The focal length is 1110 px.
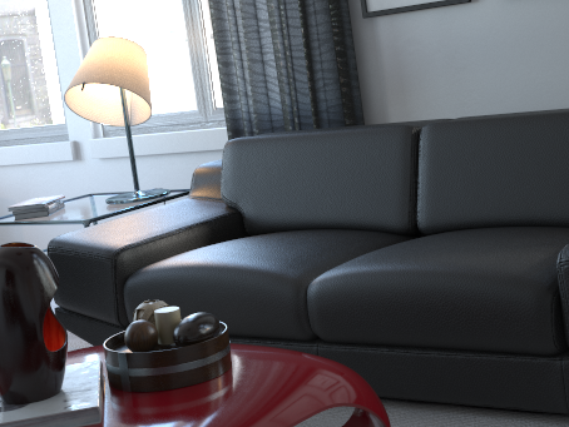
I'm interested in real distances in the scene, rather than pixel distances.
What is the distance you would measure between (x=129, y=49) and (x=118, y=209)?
580 millimetres

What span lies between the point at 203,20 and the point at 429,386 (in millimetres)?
2321

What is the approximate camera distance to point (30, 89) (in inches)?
205

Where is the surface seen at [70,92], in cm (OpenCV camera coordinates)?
(-78, -44, 401)

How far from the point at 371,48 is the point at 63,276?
57.0 inches

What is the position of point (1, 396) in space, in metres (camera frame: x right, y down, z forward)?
(-0.50, 0.32, 2.00)

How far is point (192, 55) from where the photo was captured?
14.9ft

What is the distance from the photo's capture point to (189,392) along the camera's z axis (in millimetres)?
2034

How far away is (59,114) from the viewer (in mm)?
5120

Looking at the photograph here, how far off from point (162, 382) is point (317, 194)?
4.56ft

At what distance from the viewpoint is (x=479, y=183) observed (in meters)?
3.04

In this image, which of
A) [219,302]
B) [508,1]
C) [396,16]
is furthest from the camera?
[396,16]

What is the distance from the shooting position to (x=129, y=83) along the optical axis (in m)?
3.88

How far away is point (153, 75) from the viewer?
4.73m

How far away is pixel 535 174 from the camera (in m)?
2.94

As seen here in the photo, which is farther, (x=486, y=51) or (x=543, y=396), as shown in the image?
(x=486, y=51)

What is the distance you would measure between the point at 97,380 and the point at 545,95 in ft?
6.87

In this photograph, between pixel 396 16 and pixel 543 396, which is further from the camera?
pixel 396 16

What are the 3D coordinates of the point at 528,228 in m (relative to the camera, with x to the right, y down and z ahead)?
(0.63, 0.04, 2.90)

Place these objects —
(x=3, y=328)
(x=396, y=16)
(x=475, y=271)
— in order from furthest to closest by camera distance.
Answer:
(x=396, y=16) > (x=475, y=271) > (x=3, y=328)

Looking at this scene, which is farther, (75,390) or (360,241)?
(360,241)

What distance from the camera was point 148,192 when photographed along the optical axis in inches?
164

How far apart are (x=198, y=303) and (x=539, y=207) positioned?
0.93 m
